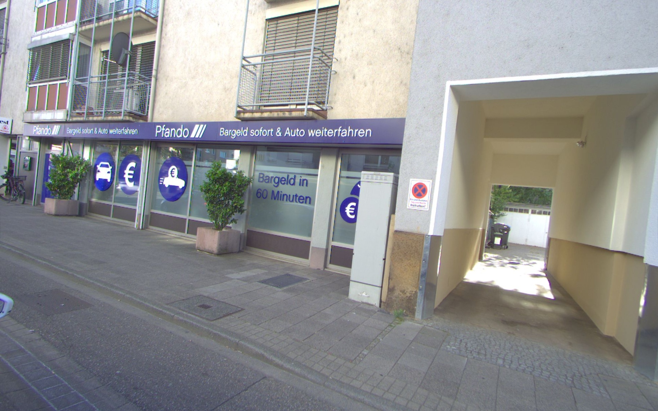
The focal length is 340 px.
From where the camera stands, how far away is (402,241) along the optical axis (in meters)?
4.68

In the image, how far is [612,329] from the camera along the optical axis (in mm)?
4911

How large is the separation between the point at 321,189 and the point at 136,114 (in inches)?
254

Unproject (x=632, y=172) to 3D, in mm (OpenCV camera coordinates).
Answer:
(4317, -585, 4836)

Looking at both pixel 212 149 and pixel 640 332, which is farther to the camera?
pixel 212 149

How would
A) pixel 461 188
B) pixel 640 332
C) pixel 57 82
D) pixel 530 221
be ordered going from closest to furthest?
pixel 640 332
pixel 461 188
pixel 57 82
pixel 530 221

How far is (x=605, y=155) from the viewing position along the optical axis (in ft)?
19.5

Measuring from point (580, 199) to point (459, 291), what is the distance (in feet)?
12.4

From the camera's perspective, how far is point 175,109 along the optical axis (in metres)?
9.27

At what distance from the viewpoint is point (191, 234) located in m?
8.85

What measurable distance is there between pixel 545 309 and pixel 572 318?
0.46m

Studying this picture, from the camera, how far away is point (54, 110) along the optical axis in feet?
36.7

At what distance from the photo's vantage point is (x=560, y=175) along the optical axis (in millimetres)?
11673

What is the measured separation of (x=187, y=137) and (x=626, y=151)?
848 cm

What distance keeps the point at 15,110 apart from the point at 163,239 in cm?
1127

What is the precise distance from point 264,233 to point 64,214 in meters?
7.46

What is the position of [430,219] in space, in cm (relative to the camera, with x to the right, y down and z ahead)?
(134, 6, 456)

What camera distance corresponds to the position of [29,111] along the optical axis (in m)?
12.0

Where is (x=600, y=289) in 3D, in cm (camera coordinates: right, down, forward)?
(442, 118, 552)

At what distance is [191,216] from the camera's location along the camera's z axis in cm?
893

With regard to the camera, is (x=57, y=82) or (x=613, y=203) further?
(x=57, y=82)

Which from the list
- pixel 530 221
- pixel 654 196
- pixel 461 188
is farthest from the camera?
pixel 530 221

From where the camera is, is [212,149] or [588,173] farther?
[212,149]
